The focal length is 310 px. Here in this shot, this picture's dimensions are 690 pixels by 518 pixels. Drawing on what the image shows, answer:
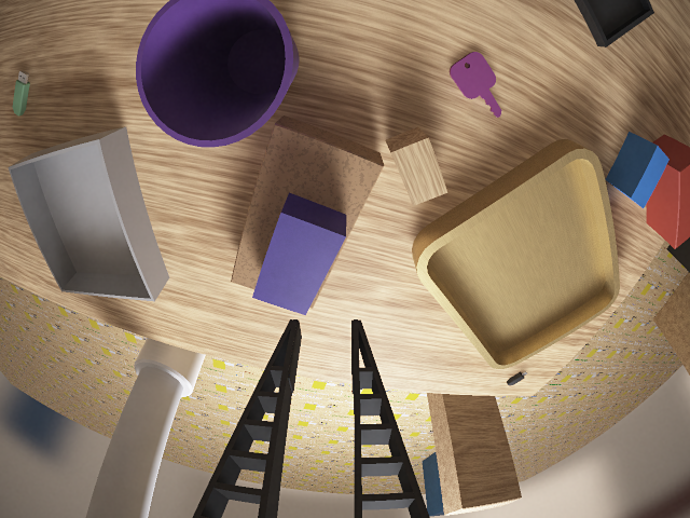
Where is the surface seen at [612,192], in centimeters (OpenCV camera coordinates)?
(24.5, -6.1, 20.8)

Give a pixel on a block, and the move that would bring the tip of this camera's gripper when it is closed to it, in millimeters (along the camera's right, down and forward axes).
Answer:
[300,254], offset (-18, -34, 47)

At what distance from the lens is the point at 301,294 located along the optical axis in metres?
0.202

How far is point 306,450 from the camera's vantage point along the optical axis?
93.62 inches

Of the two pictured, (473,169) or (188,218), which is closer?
(473,169)

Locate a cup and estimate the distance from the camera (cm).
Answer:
(215, 68), 15.0 cm

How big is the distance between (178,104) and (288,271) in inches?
4.55

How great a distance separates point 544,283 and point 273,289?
253 mm

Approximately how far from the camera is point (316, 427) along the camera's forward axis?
6.763ft

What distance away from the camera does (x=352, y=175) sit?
183 mm

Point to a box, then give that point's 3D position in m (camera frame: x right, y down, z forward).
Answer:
[306, 176], at (-0.023, -0.050, 0.184)

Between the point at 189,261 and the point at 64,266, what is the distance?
167 millimetres

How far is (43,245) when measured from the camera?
213 millimetres

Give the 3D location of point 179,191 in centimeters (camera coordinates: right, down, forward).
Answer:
(-13.0, -5.3, 21.9)

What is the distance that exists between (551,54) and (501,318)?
24.9 centimetres

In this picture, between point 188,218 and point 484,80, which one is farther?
point 188,218

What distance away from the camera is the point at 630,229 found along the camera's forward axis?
0.229m

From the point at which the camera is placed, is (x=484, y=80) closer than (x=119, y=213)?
Yes

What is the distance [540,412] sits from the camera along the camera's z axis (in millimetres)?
2096

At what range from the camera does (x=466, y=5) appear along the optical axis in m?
0.141

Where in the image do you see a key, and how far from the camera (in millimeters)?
[475,79], 167 millimeters

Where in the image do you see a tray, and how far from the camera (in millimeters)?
[525, 255], 247 millimeters
